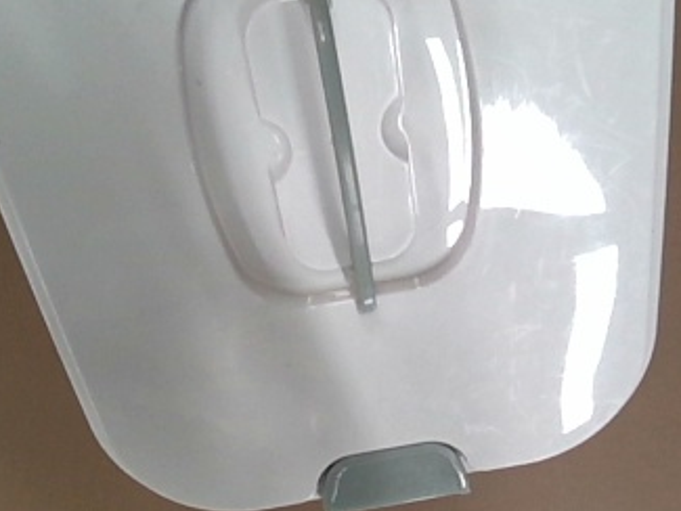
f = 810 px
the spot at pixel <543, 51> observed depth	27.4 cm
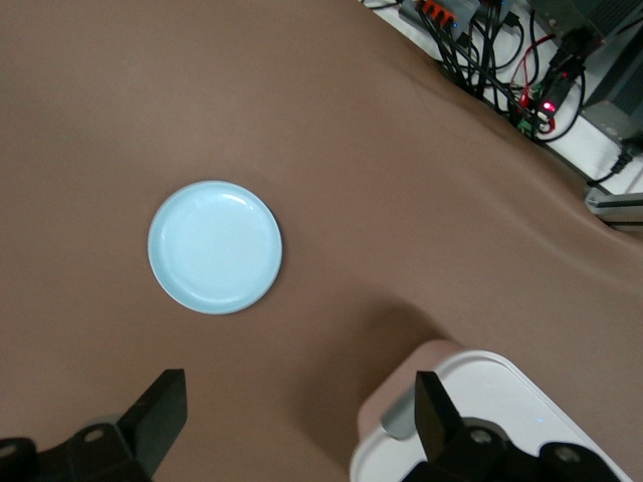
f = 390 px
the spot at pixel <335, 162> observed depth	56.6 cm
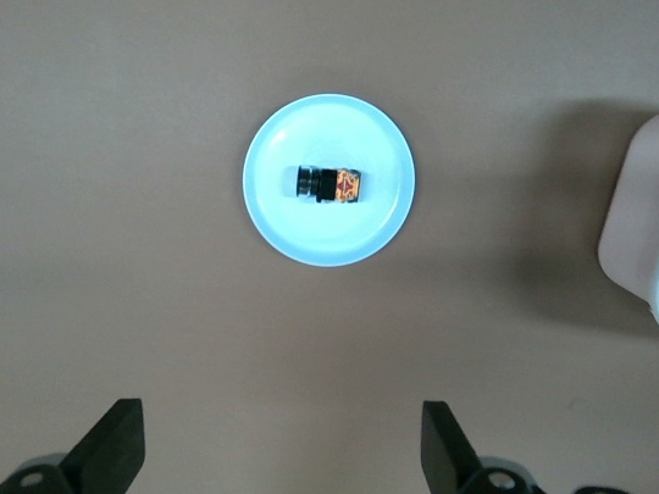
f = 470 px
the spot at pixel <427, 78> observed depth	51.0 cm
